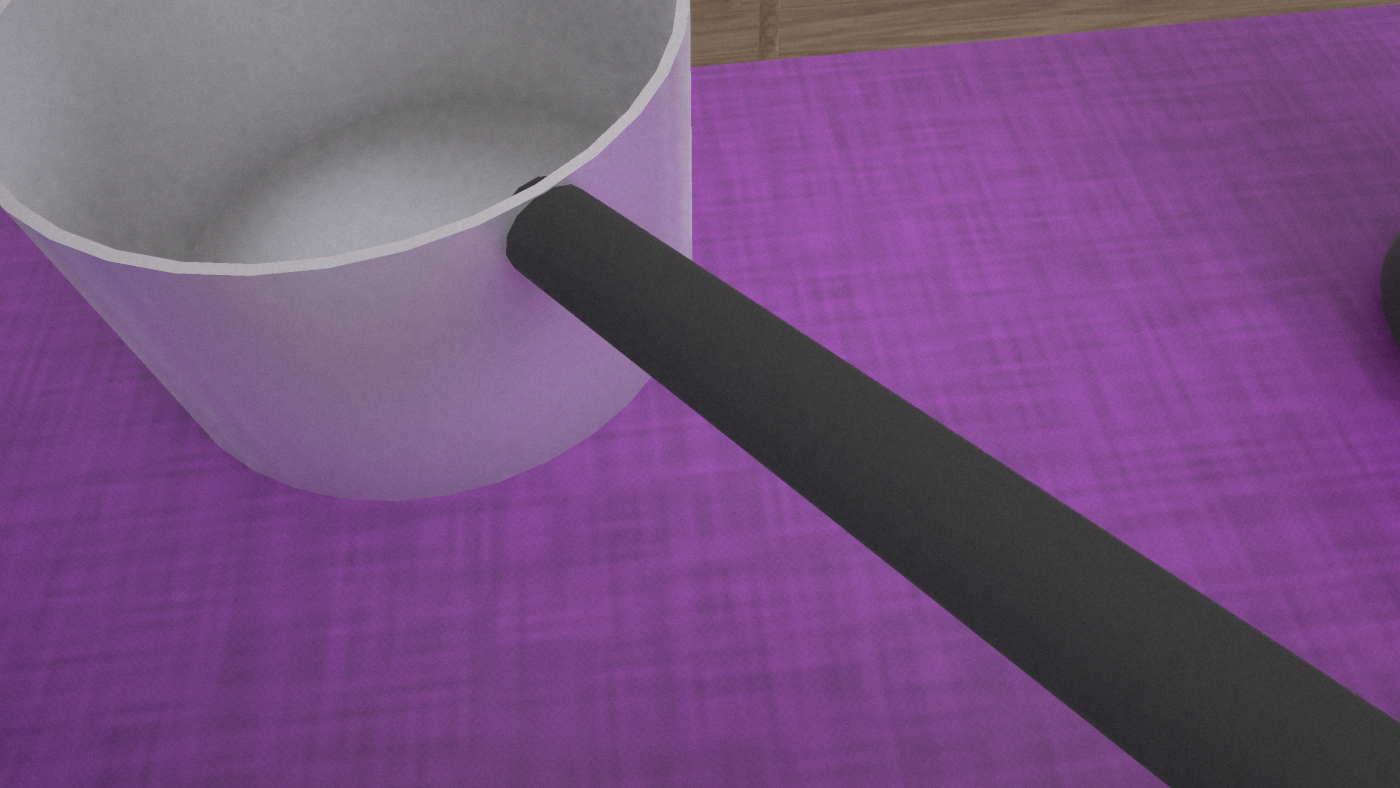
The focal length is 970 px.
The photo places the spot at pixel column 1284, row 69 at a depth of 35.7 cm.
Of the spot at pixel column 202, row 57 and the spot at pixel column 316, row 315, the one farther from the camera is the spot at pixel column 202, row 57.
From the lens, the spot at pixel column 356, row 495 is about 26.4 cm away.
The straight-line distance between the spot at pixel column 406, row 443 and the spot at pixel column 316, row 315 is 5.3 cm.
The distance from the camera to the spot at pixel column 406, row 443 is 24.1 cm.
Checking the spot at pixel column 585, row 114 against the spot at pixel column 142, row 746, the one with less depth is the spot at pixel column 142, row 746.
